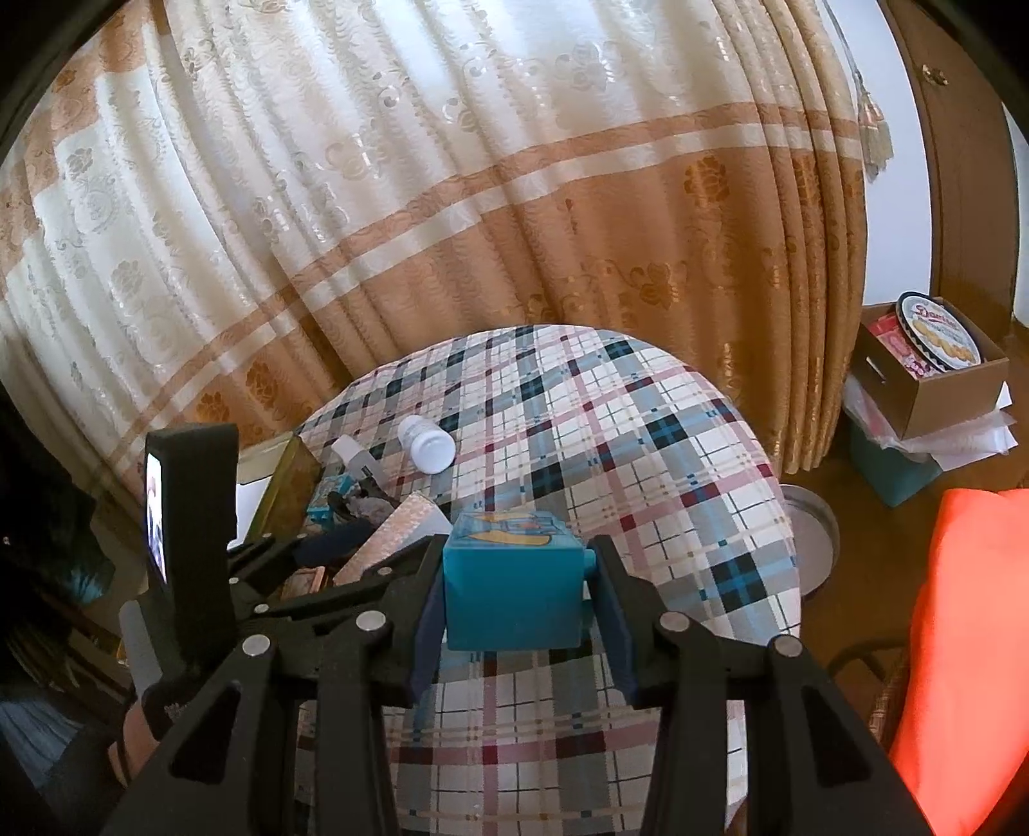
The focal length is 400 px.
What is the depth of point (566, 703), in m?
0.143
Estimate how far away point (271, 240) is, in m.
0.418
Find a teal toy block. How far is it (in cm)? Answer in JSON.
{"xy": [516, 570], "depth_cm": 10.1}
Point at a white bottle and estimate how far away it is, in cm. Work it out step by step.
Pixel: (430, 448)
Opposite edges: (410, 457), (440, 427)
Apparent size = √((440 - 410)² + (457 - 427)²) = 42 px
Physical size ≈ 3.2 cm
Distance = focal length × physical size / apparent size = 400 × 3.2 / 42 = 30.5 cm
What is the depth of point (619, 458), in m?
0.236
